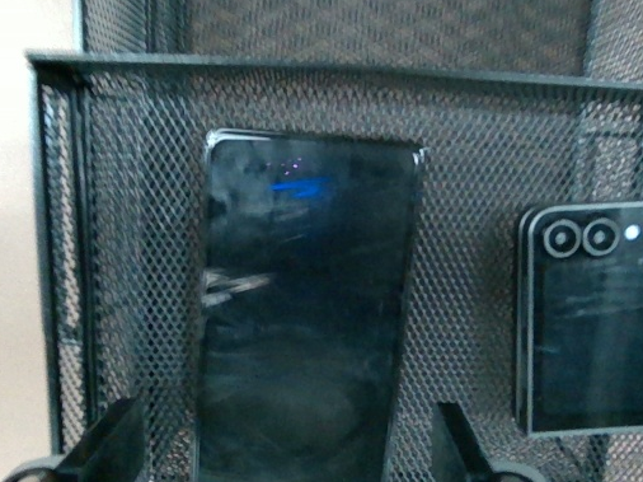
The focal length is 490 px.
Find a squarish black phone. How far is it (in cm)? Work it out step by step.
Pixel: (627, 323)
Endpoints: (621, 202), (621, 431)
Size in the image = 431 - 202 = 229 px
Physical size ~ 8.2 cm
Distance from the camera = focal length * physical size / size in the image = 490 * 8.2 / 229 = 17.5 cm
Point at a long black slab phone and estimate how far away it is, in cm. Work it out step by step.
Pixel: (296, 335)
Endpoints: (201, 333), (399, 342)
Size in the image = sqrt((399 - 201)**2 + (342 - 333)**2) = 198 px
Physical size ~ 6.8 cm
Distance from the camera = focal length * physical size / size in the image = 490 * 6.8 / 198 = 16.8 cm
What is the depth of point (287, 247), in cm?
16.4
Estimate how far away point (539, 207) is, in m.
0.170
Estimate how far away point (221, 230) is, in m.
0.163
